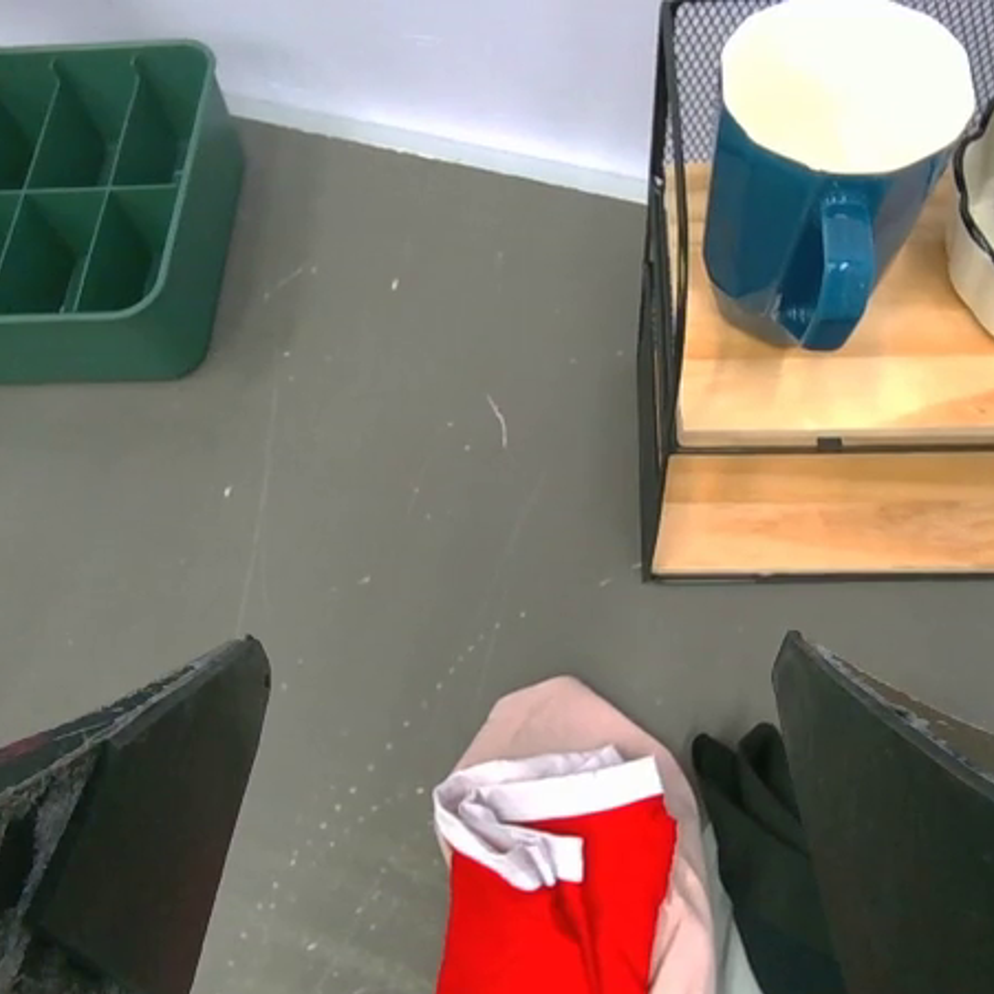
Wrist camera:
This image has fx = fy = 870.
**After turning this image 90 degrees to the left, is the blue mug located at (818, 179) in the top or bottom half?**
Top.

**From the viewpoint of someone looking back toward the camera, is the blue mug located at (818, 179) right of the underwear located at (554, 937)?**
No.

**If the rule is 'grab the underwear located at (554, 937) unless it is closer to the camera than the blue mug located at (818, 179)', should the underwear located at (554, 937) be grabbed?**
Yes.

